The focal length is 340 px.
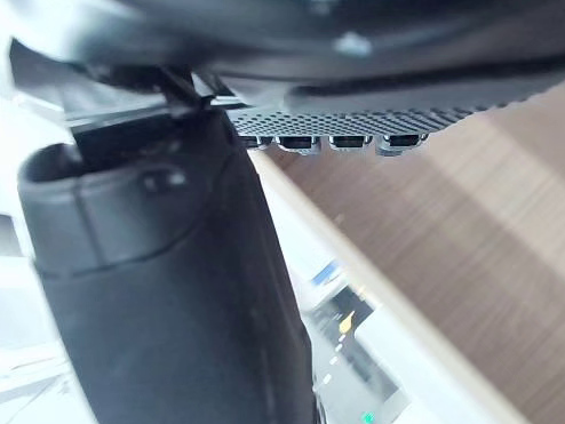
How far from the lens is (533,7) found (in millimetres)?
43

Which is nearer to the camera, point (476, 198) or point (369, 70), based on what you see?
point (369, 70)

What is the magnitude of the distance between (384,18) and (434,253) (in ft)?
1.227

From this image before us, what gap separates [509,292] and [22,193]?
1.373 feet

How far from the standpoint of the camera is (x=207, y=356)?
0.177ft

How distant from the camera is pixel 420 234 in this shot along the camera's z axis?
0.384 m

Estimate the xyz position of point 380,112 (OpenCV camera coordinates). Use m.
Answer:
(0.020, -0.021, 0.071)

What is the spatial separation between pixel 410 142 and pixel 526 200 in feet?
1.145

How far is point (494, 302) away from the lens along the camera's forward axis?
0.354 meters

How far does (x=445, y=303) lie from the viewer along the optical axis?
0.366 m

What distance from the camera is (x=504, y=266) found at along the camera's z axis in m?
0.359

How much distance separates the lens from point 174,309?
5.0 centimetres

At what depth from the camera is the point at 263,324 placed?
0.201 ft

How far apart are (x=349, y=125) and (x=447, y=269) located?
1.128 ft

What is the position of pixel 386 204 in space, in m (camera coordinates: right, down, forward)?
(0.120, -0.009, 0.396)

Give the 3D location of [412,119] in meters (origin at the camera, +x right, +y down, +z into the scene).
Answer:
(0.028, -0.020, 0.074)

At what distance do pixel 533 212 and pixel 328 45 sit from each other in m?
0.409

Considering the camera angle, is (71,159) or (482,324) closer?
(71,159)

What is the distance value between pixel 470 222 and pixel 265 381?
0.379 metres

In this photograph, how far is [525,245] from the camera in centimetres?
35.7

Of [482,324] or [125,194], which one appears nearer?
[125,194]
